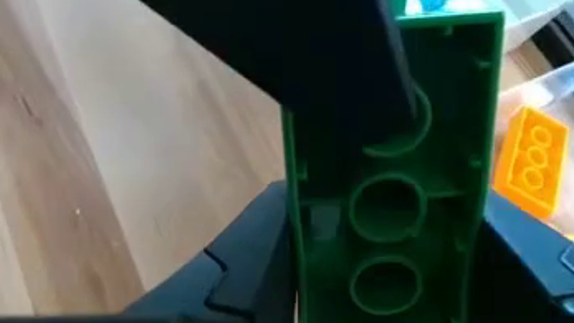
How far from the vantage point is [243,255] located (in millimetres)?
74

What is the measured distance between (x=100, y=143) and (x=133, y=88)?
36 mm

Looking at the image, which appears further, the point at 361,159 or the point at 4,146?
the point at 4,146

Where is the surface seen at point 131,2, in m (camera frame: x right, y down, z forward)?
(-0.093, -0.095, 0.318)

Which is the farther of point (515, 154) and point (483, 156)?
point (515, 154)

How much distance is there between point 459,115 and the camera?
0.080 meters

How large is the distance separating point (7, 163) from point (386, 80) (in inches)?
9.44

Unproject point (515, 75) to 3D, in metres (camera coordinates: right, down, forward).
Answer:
(0.165, -0.062, 0.373)

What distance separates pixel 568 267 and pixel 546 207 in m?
0.248

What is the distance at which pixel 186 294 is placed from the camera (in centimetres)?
6.5

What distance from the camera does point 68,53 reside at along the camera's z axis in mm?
294

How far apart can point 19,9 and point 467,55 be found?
0.291m

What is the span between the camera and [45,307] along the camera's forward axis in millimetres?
239

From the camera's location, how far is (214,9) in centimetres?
6.2

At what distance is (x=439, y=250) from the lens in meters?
0.092

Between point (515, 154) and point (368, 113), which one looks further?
point (515, 154)

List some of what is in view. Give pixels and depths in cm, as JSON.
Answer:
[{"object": "green block", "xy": [391, 194], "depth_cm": 8.8}]

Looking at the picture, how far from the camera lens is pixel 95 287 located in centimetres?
24.6
